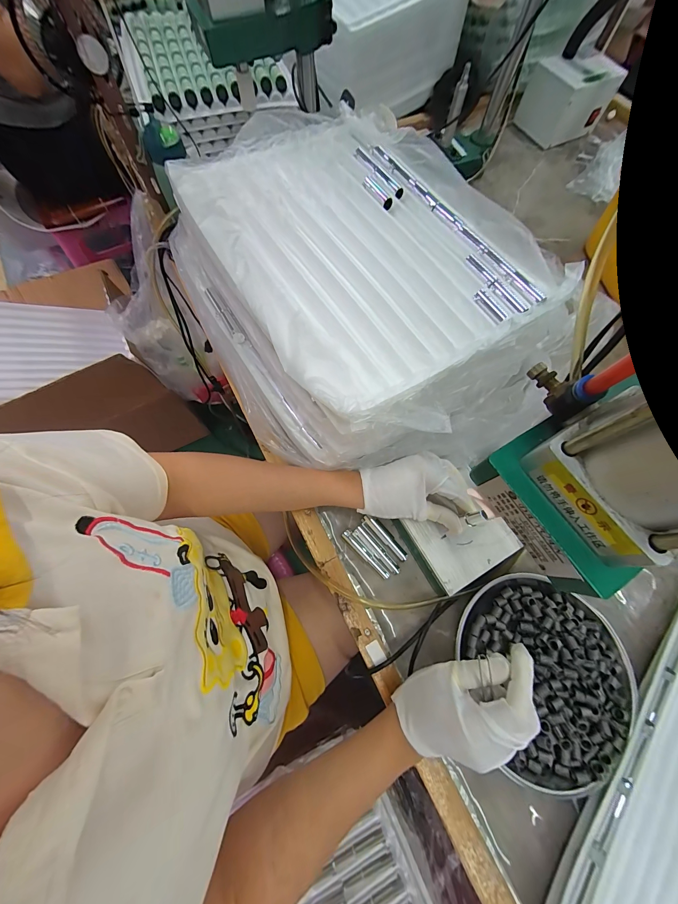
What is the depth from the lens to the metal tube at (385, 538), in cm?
41.4
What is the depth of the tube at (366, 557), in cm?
40.3
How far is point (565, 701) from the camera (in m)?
0.34
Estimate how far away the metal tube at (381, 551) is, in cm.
40.5
